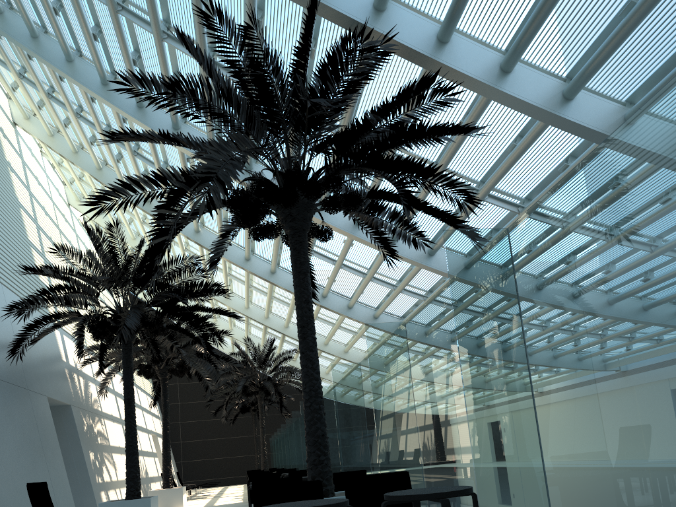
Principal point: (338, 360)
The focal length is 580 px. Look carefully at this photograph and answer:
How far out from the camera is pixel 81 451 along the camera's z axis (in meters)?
15.7

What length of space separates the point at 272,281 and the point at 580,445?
16662mm

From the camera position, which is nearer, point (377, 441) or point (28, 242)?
point (377, 441)

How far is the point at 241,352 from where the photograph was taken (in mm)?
26136

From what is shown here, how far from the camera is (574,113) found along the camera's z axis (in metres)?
7.99

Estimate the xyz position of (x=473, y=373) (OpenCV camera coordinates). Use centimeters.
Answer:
(95, 9, 404)

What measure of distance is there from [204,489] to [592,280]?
32.8 meters

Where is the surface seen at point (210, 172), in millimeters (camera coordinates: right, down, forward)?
(-1291, -1910, 5847)

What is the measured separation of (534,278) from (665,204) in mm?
1258

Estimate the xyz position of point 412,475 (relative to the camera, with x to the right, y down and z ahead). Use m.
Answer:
(0.87, 1.34, 6.72)

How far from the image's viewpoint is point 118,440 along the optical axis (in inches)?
817

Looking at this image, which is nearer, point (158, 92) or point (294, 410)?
point (158, 92)

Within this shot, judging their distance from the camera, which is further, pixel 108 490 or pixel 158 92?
pixel 108 490

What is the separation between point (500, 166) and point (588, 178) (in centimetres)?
718

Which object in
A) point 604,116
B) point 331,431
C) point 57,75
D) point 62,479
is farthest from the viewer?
point 57,75

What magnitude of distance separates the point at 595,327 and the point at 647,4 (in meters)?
5.22

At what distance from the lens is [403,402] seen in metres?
6.86

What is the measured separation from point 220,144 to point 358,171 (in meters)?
2.42

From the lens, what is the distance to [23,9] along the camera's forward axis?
1252cm

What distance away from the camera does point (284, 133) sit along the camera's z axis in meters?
7.55

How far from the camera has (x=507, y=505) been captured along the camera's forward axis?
3.91 metres

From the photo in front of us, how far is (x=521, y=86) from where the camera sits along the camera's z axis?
793 cm

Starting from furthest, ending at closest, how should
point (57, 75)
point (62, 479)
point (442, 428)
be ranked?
point (57, 75)
point (62, 479)
point (442, 428)
